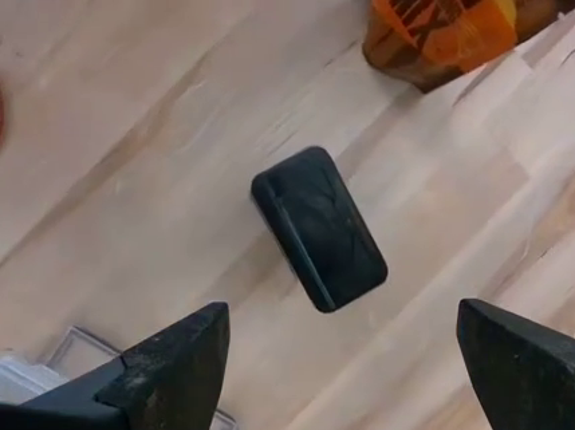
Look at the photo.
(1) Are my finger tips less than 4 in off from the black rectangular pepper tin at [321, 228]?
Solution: Yes
